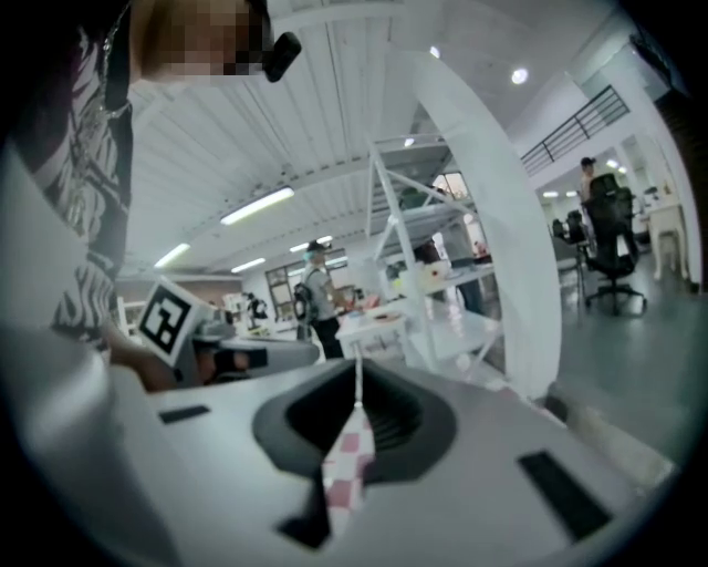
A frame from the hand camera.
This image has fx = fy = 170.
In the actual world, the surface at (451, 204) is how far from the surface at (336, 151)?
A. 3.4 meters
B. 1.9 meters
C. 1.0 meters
B. 1.9 meters
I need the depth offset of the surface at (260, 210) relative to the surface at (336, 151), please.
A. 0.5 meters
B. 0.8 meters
B. 0.8 meters
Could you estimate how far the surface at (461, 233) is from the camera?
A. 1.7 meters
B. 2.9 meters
A. 1.7 meters
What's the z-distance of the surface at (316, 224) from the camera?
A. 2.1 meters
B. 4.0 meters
B. 4.0 meters
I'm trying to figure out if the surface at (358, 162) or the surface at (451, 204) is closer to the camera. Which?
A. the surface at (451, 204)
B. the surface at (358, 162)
A. the surface at (451, 204)
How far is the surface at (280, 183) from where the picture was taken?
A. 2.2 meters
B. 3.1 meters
A. 2.2 meters
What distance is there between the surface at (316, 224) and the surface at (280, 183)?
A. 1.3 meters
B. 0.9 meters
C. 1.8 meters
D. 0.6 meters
C. 1.8 meters
